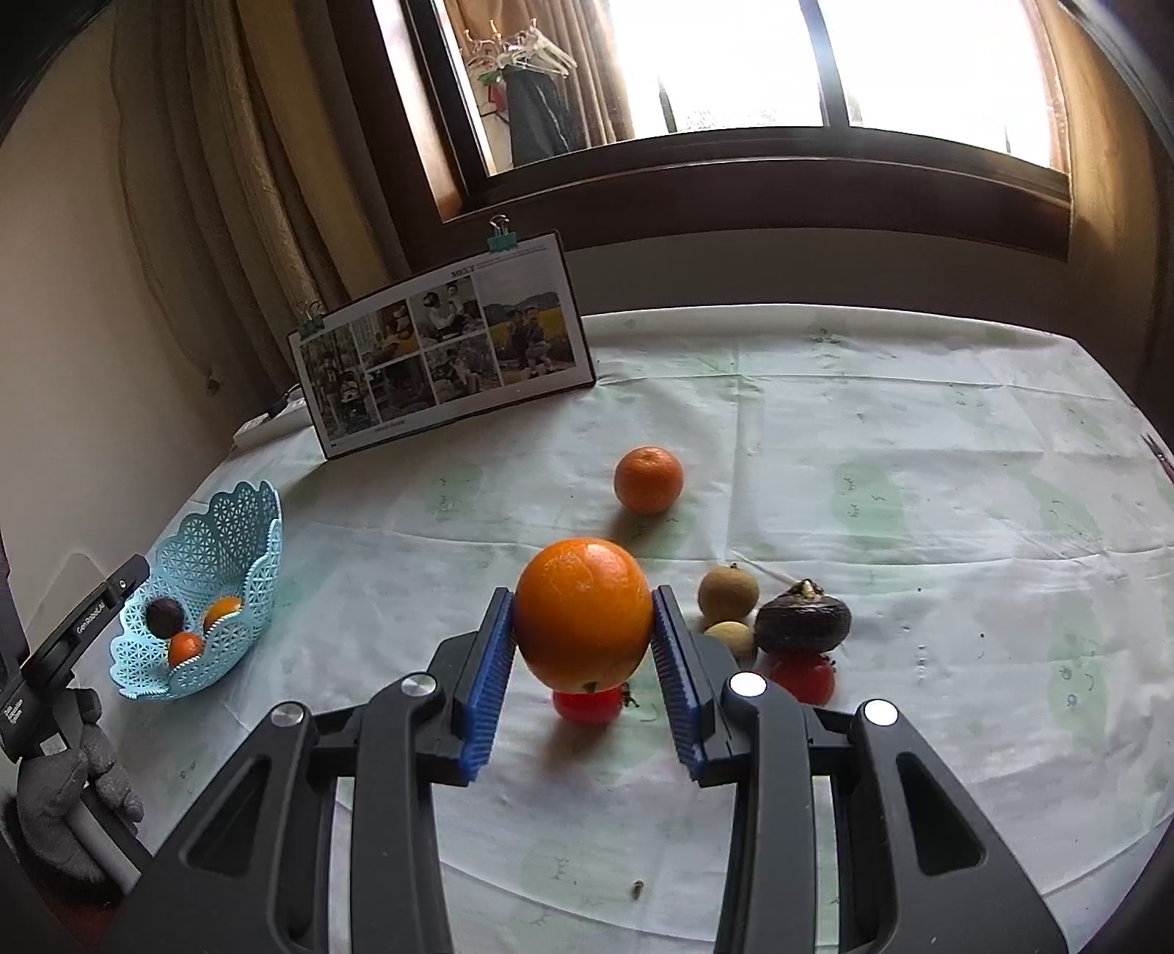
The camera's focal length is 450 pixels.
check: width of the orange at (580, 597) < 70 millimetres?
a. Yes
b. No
a
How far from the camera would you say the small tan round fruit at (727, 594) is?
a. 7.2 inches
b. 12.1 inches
a
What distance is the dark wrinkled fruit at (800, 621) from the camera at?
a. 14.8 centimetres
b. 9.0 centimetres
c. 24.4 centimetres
a
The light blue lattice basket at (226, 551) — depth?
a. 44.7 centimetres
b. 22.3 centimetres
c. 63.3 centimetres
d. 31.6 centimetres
d
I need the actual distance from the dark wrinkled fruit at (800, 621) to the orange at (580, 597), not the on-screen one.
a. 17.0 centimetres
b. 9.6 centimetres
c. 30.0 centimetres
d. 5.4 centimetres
b
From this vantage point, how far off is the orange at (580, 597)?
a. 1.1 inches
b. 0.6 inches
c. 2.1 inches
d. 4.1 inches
d
